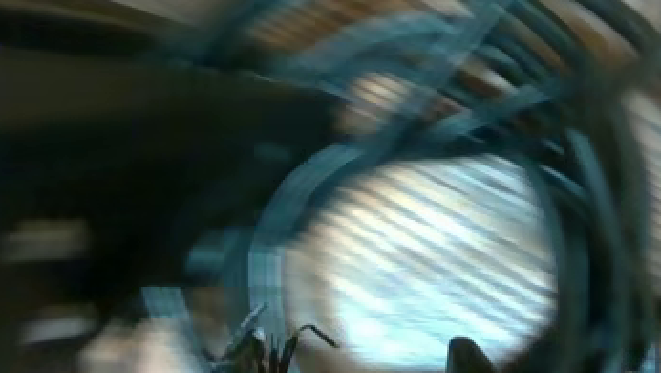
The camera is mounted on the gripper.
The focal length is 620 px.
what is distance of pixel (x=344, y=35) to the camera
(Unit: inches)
5.2 inches from the camera.
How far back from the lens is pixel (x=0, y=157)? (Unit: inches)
2.9 inches, roughly.
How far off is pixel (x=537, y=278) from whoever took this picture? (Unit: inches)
Looks like 4.9 inches.
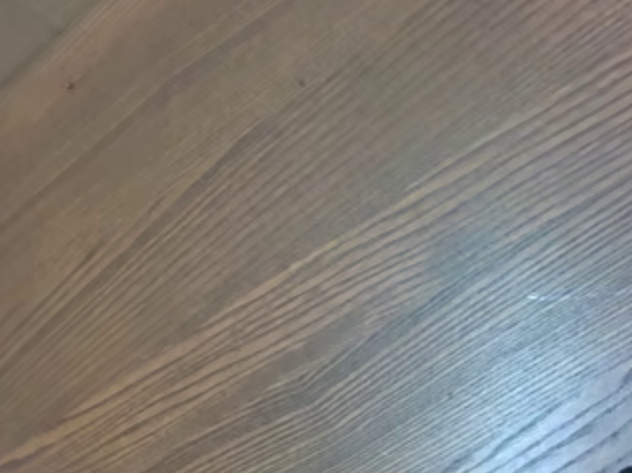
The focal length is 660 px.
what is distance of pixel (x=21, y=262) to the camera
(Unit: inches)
23.0 inches from the camera.
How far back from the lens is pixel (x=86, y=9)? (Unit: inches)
25.8 inches, roughly.
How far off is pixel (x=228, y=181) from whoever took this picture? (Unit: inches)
Looks like 20.1 inches.
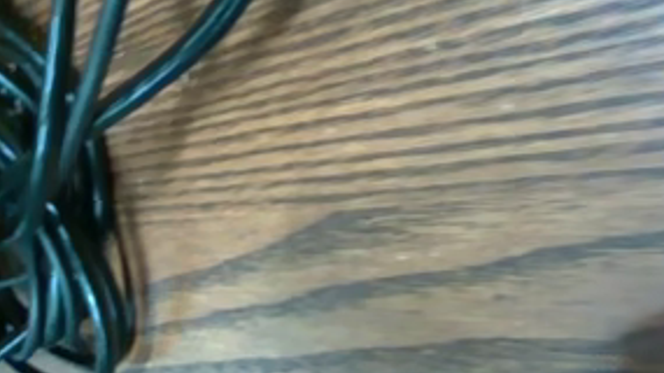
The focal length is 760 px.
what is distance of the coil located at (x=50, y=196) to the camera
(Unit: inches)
6.4 inches from the camera.
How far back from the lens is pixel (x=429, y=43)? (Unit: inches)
4.4 inches, roughly.
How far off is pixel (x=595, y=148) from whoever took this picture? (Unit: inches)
Looks like 4.0 inches.
